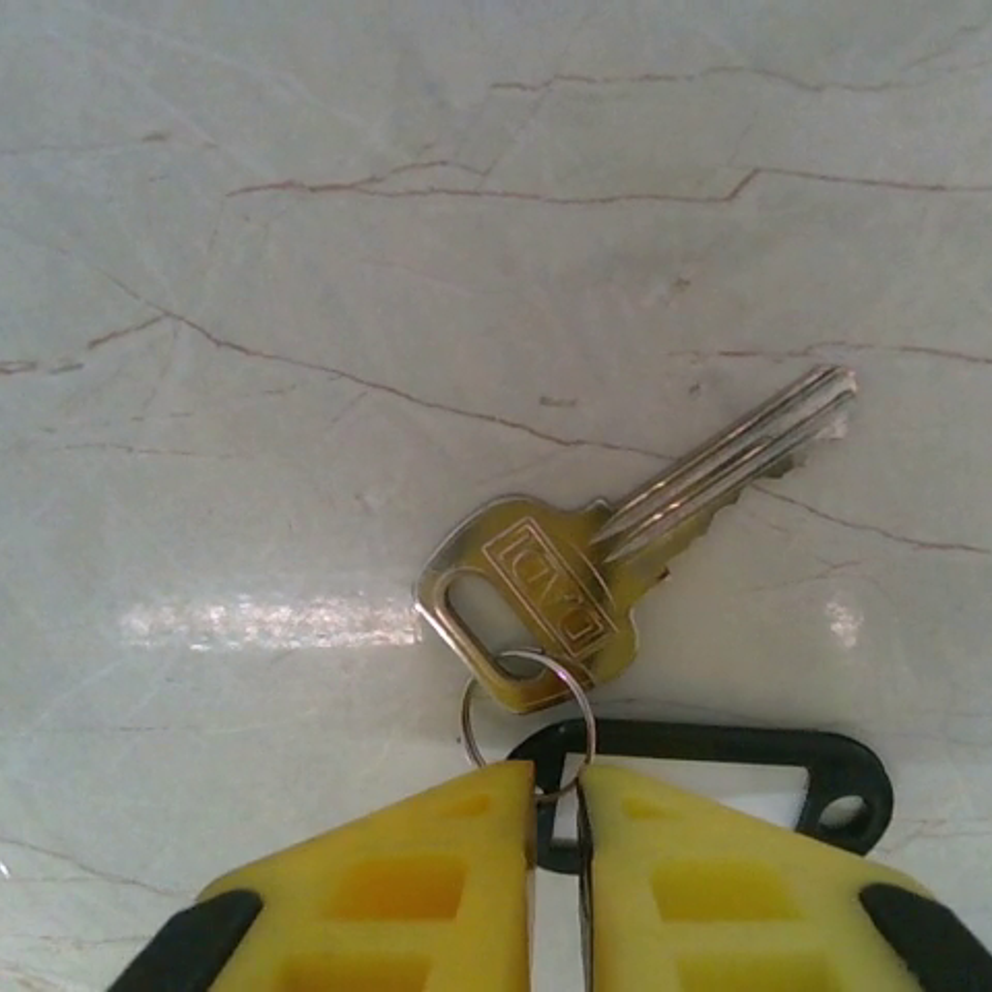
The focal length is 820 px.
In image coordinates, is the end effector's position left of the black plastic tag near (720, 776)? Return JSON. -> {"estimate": true}
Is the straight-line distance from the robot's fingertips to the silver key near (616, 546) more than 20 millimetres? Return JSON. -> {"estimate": true}
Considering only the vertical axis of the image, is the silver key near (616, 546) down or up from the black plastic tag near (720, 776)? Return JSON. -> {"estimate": "up"}
